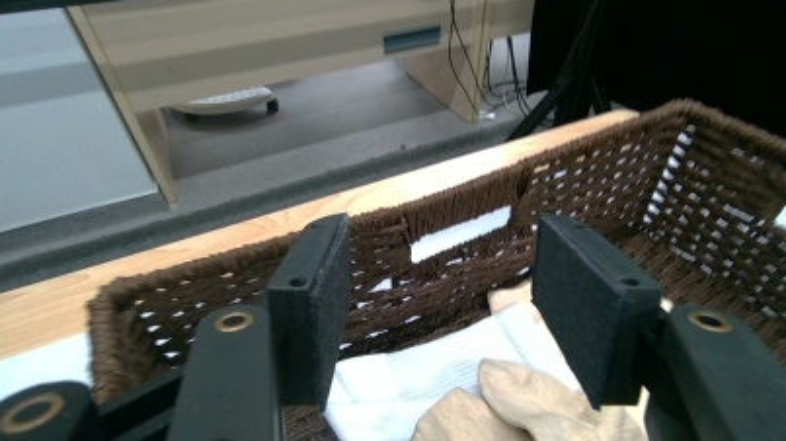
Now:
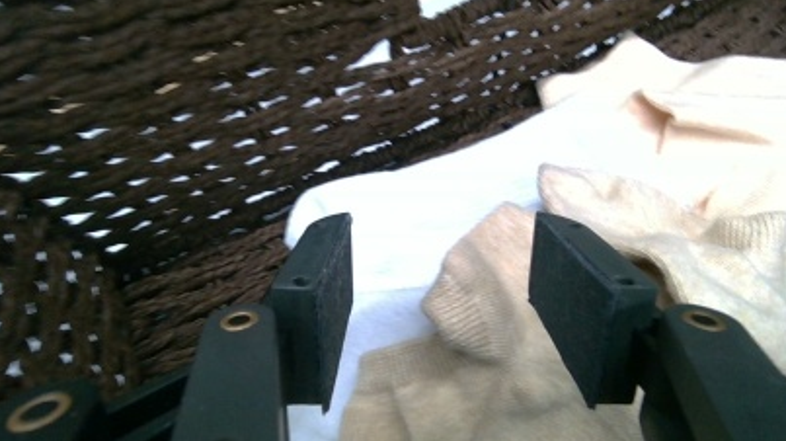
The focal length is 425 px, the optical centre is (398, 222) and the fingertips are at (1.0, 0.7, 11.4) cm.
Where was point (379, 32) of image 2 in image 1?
[387, 274]
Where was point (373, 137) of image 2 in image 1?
[376, 328]
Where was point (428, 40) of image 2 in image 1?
[415, 275]
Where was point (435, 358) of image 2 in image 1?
out of view
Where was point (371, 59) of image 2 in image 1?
[380, 287]
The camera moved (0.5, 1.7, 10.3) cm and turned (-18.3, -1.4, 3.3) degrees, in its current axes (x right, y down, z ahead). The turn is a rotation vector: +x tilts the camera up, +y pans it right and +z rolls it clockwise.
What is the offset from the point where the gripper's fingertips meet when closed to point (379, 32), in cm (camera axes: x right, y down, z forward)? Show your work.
In image 1: (387, 274)
Lens distortion: small
With the camera's turn undone = (387, 274) rotated by (18.3, 1.4, -3.3) degrees = (396, 137)
Shift in y = 137 - 32 = 105 px
Pixels from centre = 137 - 222 = -85 px
Depth = (focal length * move down - pixels from centre * move ahead) / shift = (425 * 1.7 - (-85) * 10.3) / 105 = (722.5 - (-875.5)) / 105 = 1598 / 105 = 15.2 cm
Right of the camera = (x - centre x) * depth / focal length = (379 - 398) * 15.2 / 425 = -0.7 cm
Down from the camera = (y - centre y) * depth / focal length = (32 - 222) * 15.2 / 425 = -6.8 cm
From the fingertips = (right, down, depth) - fingertips = (-0.7, -6.8, 15.2) - (1.0, 0.7, 11.4) = (-1.7, -7.5, 3.8) cm
If I closed now, would that point be between the fingertips? no
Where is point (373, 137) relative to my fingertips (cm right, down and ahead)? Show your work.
In image 1: (376, 328)
Lens distortion: small
With the camera's turn undone = (376, 328) rotated by (18.3, 1.4, -3.3) degrees = (389, 191)
Shift in y = 191 - 137 = 54 px
Pixels from centre = 191 - 222 = -31 px
Depth = (focal length * move down - pixels from centre * move ahead) / shift = (425 * 1.7 - (-31) * 10.3) / 54 = (722.5 - (-319.3)) / 54 = 1041.8 / 54 = 19.3 cm
Right of the camera = (x - centre x) * depth / focal length = (373 - 398) * 19.3 / 425 = -1.1 cm
Down from the camera = (y - centre y) * depth / focal length = (137 - 222) * 19.3 / 425 = -3.9 cm
From the fingertips = (right, down, depth) - fingertips = (-1.1, -3.9, 19.3) - (1.0, 0.7, 11.4) = (-2.1, -4.6, 7.9) cm
If I closed now, would that point be between the fingertips? no
